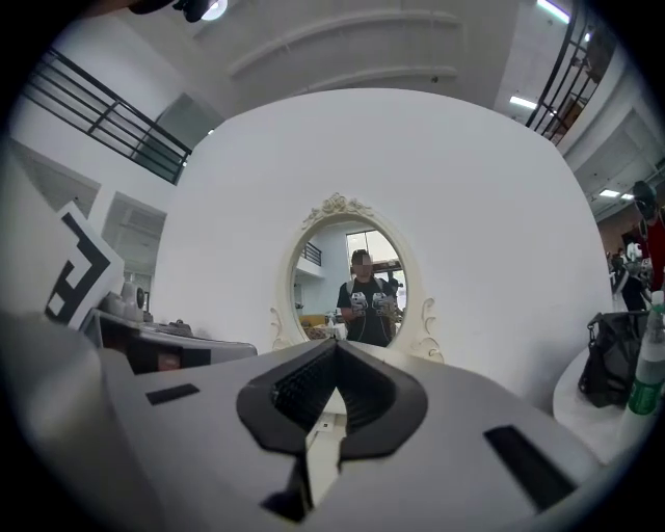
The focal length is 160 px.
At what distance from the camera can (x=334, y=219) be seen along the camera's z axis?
2.017 feet

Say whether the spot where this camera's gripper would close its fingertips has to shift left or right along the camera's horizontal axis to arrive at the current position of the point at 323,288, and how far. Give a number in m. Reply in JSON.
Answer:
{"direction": "left", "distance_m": 0.040}

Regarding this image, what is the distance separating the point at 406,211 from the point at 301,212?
424mm

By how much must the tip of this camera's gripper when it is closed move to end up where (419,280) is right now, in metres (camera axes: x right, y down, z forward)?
(0.278, -0.005, 0.373)

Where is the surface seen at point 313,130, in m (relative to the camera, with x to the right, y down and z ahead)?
(-0.136, -0.803, 0.765)

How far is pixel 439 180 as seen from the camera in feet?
1.732

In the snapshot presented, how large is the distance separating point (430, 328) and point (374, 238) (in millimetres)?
366

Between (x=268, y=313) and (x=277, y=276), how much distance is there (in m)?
0.157

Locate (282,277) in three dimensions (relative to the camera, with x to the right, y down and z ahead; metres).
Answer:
(-0.219, 0.051, 0.620)

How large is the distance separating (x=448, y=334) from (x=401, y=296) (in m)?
0.200

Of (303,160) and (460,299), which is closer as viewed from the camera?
(460,299)

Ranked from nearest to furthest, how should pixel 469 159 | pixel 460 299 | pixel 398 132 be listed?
pixel 460 299 → pixel 469 159 → pixel 398 132

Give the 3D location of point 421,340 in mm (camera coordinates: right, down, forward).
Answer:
(272, 240, 441)

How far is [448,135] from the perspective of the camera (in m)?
0.560

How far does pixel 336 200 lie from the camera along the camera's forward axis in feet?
1.967

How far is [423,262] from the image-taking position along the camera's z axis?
490 millimetres

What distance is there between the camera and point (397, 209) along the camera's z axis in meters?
0.547

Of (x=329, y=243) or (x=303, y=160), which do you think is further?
(x=303, y=160)

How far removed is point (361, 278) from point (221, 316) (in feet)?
2.361

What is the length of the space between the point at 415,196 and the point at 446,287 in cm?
35.0

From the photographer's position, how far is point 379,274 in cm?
54.2

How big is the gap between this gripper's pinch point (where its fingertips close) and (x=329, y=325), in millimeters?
484

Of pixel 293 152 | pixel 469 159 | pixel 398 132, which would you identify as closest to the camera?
pixel 469 159

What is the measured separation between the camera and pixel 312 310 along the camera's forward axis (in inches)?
23.17

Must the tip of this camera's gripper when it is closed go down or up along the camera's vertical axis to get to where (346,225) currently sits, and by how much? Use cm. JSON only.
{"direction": "up", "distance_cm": 20.9}

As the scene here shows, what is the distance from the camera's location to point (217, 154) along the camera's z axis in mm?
1090

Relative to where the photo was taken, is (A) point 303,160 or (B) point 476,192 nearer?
(B) point 476,192
